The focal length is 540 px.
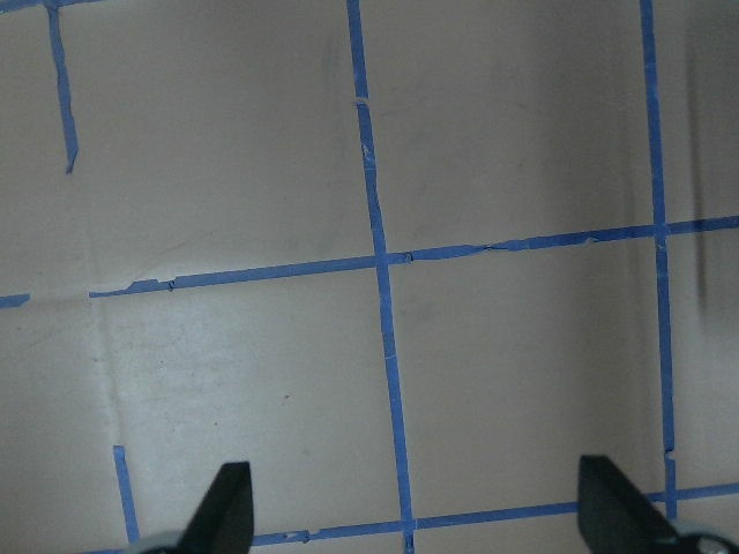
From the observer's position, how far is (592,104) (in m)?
0.44

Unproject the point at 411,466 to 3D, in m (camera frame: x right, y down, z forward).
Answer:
(0.035, 0.169, 0.477)

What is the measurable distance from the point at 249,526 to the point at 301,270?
324 mm

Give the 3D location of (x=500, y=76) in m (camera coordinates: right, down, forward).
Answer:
(0.106, -0.165, 0.441)

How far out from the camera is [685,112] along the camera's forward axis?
445 mm

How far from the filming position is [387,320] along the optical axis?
1.518 feet

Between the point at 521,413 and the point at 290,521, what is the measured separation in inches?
8.96

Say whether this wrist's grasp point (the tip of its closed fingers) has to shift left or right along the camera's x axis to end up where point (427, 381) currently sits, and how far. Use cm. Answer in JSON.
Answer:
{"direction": "right", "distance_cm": 3.7}

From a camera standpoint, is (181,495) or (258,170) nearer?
(258,170)

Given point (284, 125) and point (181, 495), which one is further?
point (181, 495)

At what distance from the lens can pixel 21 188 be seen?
0.45 meters

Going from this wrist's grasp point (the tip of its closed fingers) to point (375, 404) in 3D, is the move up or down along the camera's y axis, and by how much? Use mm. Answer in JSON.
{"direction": "down", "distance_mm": 54}

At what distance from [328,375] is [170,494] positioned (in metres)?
0.18

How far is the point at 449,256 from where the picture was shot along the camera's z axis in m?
0.46

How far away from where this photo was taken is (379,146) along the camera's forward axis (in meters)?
0.45

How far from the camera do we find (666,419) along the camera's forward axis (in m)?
0.47

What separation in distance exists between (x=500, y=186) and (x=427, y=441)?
0.23 metres

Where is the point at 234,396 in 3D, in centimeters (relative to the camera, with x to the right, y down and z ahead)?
(-12.0, 10.4, 46.9)

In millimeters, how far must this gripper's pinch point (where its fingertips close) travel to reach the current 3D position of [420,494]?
350

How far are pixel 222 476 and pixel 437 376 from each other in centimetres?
34.8

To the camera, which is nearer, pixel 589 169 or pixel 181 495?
pixel 589 169

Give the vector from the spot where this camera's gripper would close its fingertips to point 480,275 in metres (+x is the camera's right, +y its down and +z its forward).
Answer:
(0.081, -0.059, 0.299)

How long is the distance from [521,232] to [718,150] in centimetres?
17.8

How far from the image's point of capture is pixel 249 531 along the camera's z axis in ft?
0.47

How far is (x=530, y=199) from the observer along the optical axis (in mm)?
452
